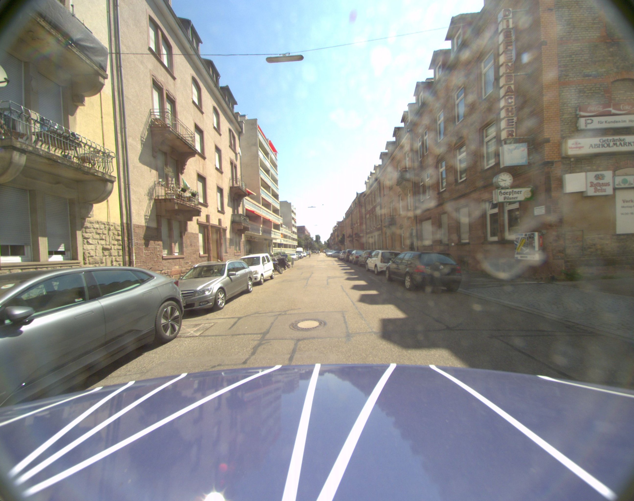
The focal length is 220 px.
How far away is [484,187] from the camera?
1087 cm

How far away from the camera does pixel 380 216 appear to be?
32050 millimetres

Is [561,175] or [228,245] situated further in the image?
[228,245]

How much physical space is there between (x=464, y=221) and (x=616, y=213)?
548cm

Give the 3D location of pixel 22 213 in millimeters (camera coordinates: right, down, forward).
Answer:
(-8194, -1084, 6158)

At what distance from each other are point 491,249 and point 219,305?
12015mm

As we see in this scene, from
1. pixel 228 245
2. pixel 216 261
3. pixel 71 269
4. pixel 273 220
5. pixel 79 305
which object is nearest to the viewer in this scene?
pixel 79 305

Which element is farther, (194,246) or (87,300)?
(194,246)

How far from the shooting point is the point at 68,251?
7245mm

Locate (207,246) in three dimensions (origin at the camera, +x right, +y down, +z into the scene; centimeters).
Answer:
(-798, -49, 1608)

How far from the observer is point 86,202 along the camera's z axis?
7.36 m

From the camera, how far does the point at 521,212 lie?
8906 mm

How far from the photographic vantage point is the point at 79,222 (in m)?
7.44

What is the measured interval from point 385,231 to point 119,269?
87.9 feet

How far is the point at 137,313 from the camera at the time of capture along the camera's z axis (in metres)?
3.51

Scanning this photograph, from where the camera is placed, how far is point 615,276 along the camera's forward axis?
7.79 meters

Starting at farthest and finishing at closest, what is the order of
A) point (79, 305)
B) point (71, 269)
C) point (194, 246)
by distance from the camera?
1. point (194, 246)
2. point (71, 269)
3. point (79, 305)

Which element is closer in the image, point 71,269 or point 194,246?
point 71,269

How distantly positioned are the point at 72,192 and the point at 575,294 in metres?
16.2

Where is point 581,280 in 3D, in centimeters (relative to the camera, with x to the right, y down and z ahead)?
(927, 98, 784)

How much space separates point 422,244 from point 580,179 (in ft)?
36.4

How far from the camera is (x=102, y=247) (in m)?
8.19

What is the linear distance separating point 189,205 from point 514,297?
1641 cm
